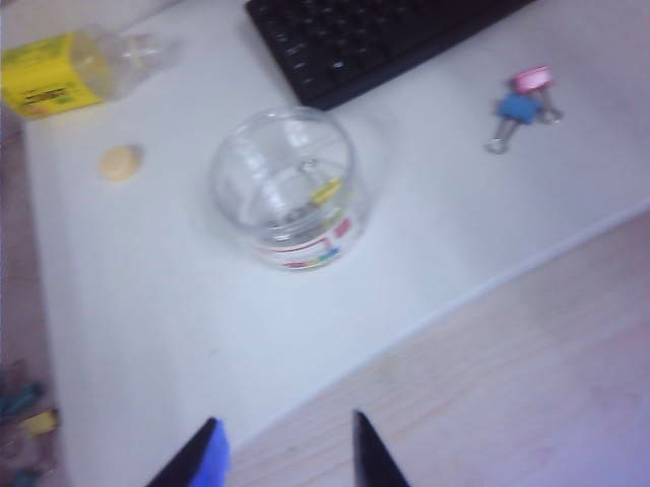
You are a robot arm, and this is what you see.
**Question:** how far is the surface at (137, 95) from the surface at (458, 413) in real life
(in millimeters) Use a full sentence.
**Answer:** The surface at (458, 413) and the surface at (137, 95) sit about 417 mm from each other.

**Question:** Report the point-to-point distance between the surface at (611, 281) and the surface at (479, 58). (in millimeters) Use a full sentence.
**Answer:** Between the surface at (611, 281) and the surface at (479, 58), the distance is 207 mm.

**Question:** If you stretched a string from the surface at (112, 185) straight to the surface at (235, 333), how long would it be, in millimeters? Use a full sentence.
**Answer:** Measured point to point, the surface at (112, 185) and the surface at (235, 333) are 197 mm apart.

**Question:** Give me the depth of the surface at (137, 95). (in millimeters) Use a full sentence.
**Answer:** The distance between the lens and the surface at (137, 95) is 467 mm.

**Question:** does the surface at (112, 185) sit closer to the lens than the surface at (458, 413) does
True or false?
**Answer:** false

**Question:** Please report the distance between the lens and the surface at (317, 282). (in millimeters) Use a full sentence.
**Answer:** The surface at (317, 282) sits 336 mm from the camera.

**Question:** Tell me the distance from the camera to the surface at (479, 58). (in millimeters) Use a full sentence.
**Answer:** In this image, the depth of the surface at (479, 58) is roughly 389 mm.

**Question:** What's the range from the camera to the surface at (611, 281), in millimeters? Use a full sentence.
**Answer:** Seen from the camera, the surface at (611, 281) lies at a depth of 346 mm.

